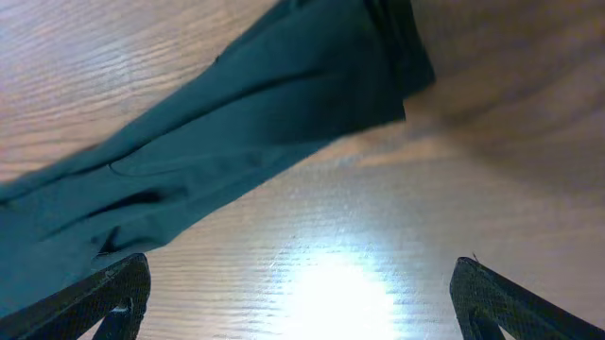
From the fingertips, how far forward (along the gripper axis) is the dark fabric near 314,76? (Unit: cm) 12.1 centimetres
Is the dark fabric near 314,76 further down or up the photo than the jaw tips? up
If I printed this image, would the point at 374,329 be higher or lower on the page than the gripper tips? lower
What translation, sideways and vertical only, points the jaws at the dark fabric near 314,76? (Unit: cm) right 0.8 centimetres, then up 4.4 centimetres
